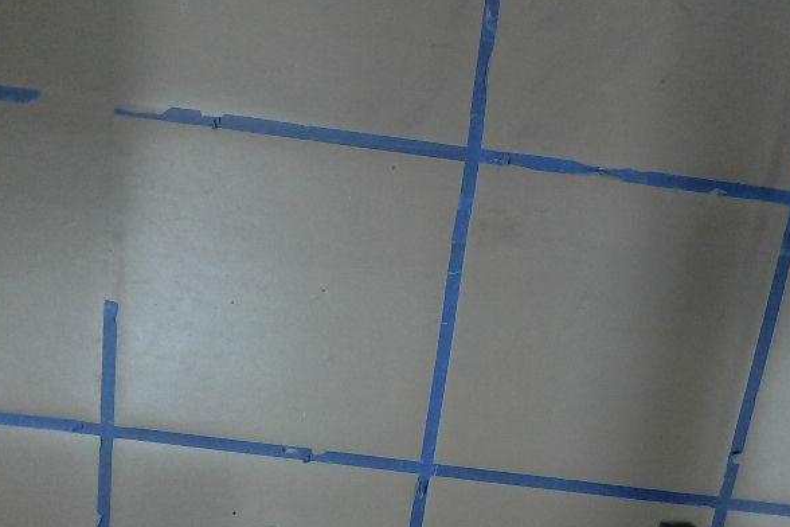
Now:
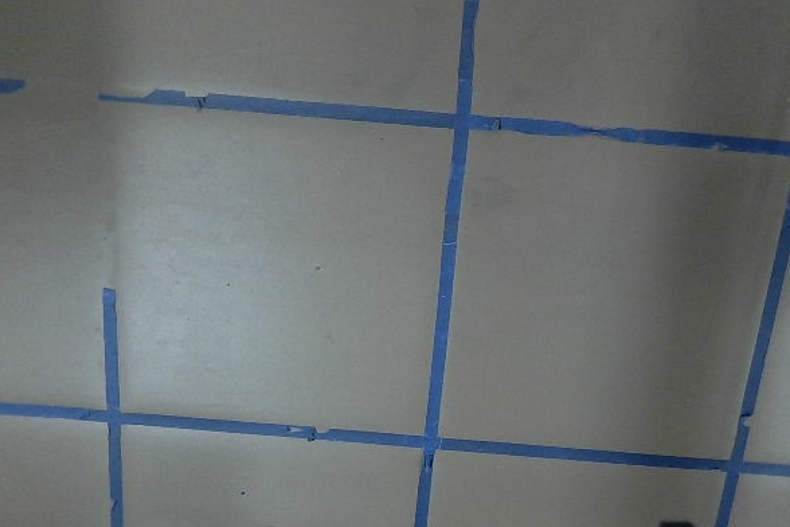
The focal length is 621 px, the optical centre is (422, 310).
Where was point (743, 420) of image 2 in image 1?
[733, 457]
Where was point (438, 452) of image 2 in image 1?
[433, 478]
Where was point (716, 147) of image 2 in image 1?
[716, 192]
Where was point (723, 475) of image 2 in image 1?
[712, 511]
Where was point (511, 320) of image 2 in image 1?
[511, 350]
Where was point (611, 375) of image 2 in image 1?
[607, 409]
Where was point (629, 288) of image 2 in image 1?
[627, 324]
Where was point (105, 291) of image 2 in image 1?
[107, 303]
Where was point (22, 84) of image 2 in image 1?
[37, 94]
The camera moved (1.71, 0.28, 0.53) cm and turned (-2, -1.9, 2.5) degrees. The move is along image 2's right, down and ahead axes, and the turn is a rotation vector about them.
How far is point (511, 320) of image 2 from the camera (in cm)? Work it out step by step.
Same point in image 1: (511, 350)
Lens distortion: small
Without the rotation = (511, 350) rotated by (2, 1.9, -2.5) degrees = (533, 324)
Disparity in x = 533 - 511 = 22 px
Pixels from centre = 533 - 422 = 111 px
Depth = (focal length * move right - pixels from centre * move ahead) / disparity = (621 * 1.71 - 111 * 0.53) / 22 = (1061.91 - 58.83) / 22 = 1003.08 / 22 = 45.6 cm
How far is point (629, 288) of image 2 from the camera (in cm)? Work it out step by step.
Same point in image 1: (627, 324)
Lens distortion: small
Without the rotation = (627, 324) rotated by (2, 1.9, -2.5) degrees = (650, 293)
Disparity in x = 650 - 629 = 21 px
Pixels from centre = 650 - 422 = 228 px
Depth = (focal length * move right - pixels from centre * move ahead) / disparity = (621 * 1.71 - 228 * 0.53) / 21 = (1061.91 - 120.84) / 21 = 941.07 / 21 = 44.8 cm
